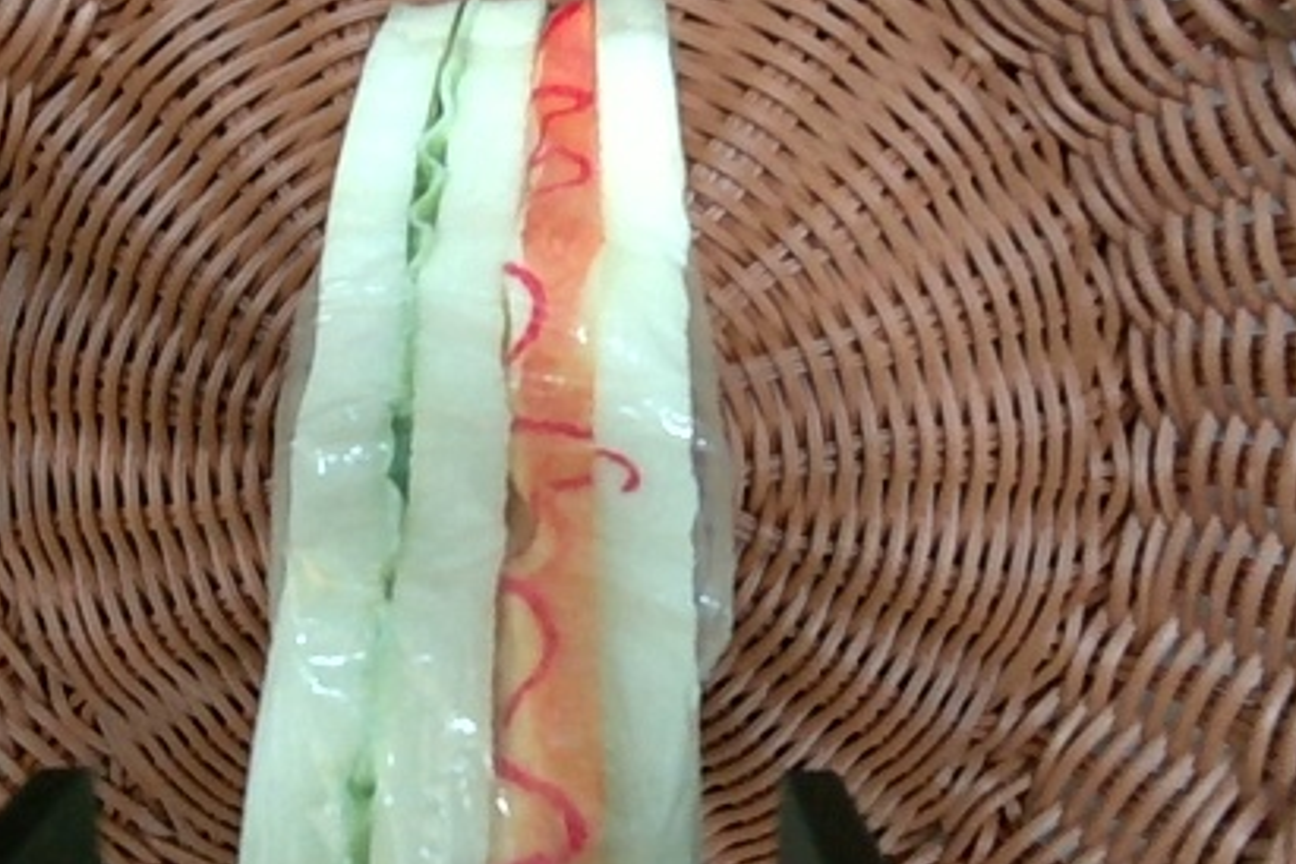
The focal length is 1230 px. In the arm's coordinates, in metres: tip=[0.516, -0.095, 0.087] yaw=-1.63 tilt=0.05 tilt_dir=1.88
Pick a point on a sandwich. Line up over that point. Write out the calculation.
Sandwich: at (484, 547)
Where the gripper would land: (447, 799)
Offset right in the picture ≈ 0.007 m
Offset up in the picture ≈ 0.039 m
Picture right, in the arm's axes = (cos(yaw), sin(yaw)) = (cos(-1.63), sin(-1.63)) = (-0.059, -0.998)
Picture up, in the arm's axes = (-sin(yaw), cos(yaw)) = (0.998, -0.059)
Move = offset right × picture right + offset up × picture up = 0.007 × (-0.059, -0.998) + 0.039 × (0.998, -0.059) = (0.039, -0.009) m
Target = tip + move = (0.516, -0.095) + (0.039, -0.009) = (0.555, -0.104) m
Distance to move = √(0.039² + (-0.009)²) = 0.040 m
Already lined up (within 0.02 m)? 0.040 ≥ 0.02, so no
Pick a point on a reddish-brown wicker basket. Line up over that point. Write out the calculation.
Reddish-brown wicker basket: at (1098, 266)
Where the gripper would land: (447, 799)
Offset right in the picture ≈ 0.111 m
Offset up in the picture ≈ 0.065 m
Picture right, in the arm's axes = (cos(yaw), sin(yaw)) = (cos(-1.63), sin(-1.63)) = (-0.059, -0.998)
Picture up, in the arm's axes = (-sin(yaw), cos(yaw)) = (0.998, -0.059)
Move = offset right × picture right + offset up × picture up = 0.111 × (-0.059, -0.998) + 0.065 × (0.998, -0.059) = (0.058, -0.115) m
Target = tip + move = (0.516, -0.095) + (0.058, -0.115) = (0.574, -0.210) m
Distance to move = √(0.058² + (-0.115)²) = 0.129 m
Already lined up (within 0.02 m)? 0.129 ≥ 0.02, so no
